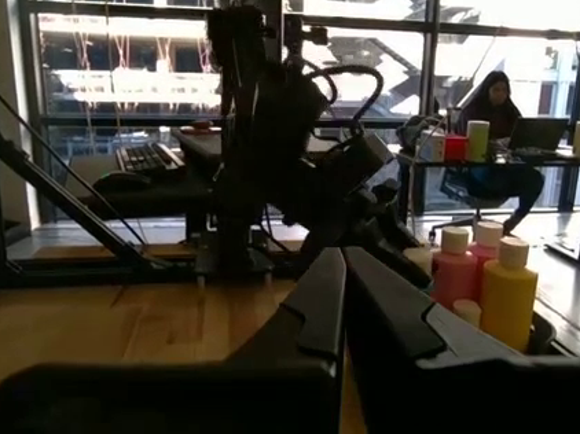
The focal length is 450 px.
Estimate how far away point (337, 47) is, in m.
3.55
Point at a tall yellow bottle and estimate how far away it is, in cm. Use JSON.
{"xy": [507, 280], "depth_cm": 42.2}
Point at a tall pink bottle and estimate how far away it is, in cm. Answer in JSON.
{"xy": [455, 278], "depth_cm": 45.3}
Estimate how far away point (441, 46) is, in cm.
364.2
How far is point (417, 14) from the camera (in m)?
3.56
